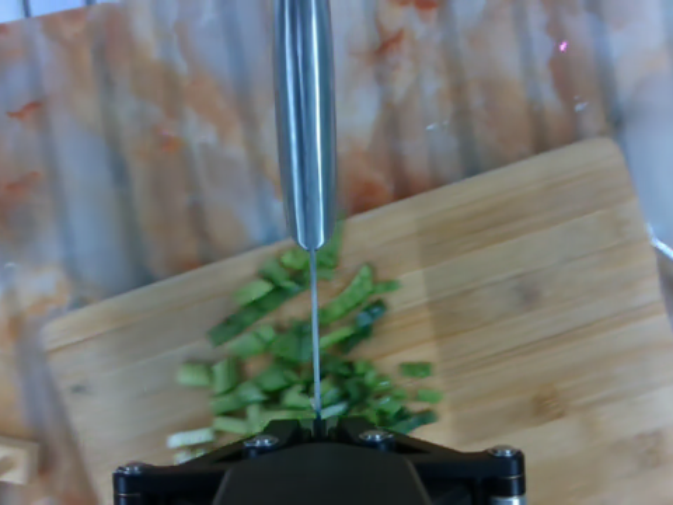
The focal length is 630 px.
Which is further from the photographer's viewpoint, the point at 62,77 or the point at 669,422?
the point at 62,77

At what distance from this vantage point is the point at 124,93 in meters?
0.373

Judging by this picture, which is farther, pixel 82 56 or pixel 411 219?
pixel 82 56

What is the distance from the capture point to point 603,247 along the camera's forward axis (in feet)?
1.125

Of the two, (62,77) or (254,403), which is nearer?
(254,403)

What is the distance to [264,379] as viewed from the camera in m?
0.344

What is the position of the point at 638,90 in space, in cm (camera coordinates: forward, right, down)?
(35.5, 16.7, -8.9)

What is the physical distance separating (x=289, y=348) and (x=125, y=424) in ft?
0.349

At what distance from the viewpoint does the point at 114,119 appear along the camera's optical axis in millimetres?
373

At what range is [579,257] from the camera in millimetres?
344

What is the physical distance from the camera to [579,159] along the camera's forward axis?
34.2 cm

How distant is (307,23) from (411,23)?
0.226 m

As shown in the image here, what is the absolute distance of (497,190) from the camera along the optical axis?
1.134ft

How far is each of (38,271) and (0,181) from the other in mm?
58

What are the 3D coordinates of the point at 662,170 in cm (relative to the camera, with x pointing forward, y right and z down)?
(35.5, 18.0, -4.5)

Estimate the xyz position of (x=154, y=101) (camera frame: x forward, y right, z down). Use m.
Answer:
(0.372, -0.107, -0.088)

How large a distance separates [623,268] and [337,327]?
0.514 feet

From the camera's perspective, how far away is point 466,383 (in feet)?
1.148

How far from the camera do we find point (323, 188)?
0.542 ft

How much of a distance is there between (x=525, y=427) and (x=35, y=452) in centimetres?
28.7

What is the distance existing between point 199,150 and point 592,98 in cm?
22.4
